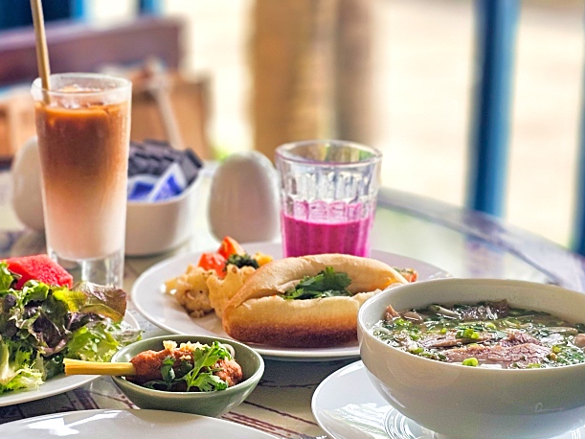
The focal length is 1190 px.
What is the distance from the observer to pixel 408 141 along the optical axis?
3306 mm

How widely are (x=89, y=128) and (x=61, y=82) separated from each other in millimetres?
85

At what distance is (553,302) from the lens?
1.09 meters

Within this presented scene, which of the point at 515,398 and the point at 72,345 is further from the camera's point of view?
the point at 72,345

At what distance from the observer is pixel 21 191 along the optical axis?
1581 millimetres

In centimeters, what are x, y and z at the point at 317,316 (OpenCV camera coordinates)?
(2, 10, 121)

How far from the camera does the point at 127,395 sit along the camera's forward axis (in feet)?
3.44

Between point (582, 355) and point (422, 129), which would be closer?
point (582, 355)

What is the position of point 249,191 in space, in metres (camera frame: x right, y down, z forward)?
(-0.06, -0.04, 1.56)

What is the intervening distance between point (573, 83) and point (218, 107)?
3.99 ft

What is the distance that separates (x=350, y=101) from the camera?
11.0ft

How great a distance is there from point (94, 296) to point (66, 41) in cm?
193

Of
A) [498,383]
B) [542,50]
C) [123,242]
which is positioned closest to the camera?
[498,383]

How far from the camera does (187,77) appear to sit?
3025 millimetres

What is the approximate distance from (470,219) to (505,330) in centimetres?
72

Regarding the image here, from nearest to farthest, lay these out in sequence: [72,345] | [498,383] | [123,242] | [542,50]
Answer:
[498,383], [72,345], [123,242], [542,50]

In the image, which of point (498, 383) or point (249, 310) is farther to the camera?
point (249, 310)

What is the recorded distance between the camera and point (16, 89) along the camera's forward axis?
3.01m

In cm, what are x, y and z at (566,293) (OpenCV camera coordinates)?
(24, 7, 108)

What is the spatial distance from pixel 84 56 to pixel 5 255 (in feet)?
5.24

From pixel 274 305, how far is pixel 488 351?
285 millimetres

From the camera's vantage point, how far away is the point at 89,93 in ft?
4.36

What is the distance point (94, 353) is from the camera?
115 centimetres
